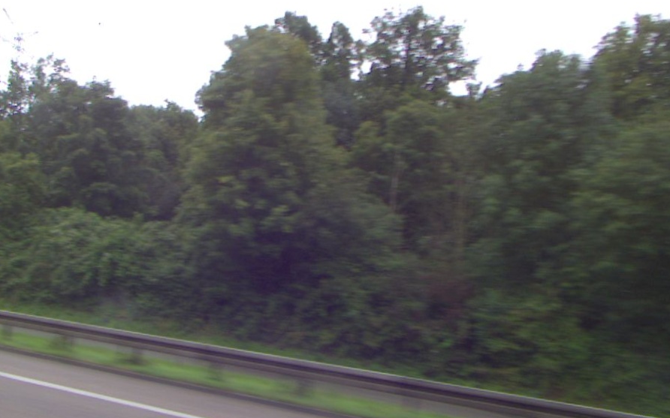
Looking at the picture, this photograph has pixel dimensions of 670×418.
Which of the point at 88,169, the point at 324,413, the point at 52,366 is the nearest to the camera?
the point at 324,413

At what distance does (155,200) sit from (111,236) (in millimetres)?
17382

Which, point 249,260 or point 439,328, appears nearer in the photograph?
point 439,328

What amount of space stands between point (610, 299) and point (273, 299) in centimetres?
1323

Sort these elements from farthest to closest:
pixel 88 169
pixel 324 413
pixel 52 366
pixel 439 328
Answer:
pixel 88 169 → pixel 439 328 → pixel 52 366 → pixel 324 413

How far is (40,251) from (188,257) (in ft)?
24.6

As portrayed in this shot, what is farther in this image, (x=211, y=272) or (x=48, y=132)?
(x=48, y=132)

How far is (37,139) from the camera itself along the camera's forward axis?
51340 mm

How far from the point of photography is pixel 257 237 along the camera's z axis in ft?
111

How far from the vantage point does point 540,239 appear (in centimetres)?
3240

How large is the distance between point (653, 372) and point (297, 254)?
14.6 m

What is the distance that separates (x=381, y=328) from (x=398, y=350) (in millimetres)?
1092

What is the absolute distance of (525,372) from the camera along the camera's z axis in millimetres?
29066

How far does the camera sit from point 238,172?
109 ft

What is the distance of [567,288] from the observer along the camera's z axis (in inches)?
1196

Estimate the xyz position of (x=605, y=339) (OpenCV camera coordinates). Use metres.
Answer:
(9.96, 4.73, 28.63)

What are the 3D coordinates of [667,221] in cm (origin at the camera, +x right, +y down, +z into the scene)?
(1106, 52, 2667)

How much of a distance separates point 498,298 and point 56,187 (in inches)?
1197

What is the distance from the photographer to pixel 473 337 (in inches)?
1154

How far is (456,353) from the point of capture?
2935 cm

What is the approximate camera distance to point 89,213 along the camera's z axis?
39189 mm

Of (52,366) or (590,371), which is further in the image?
(590,371)

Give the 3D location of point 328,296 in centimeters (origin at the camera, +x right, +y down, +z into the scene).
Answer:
(-28, 364, 3189)
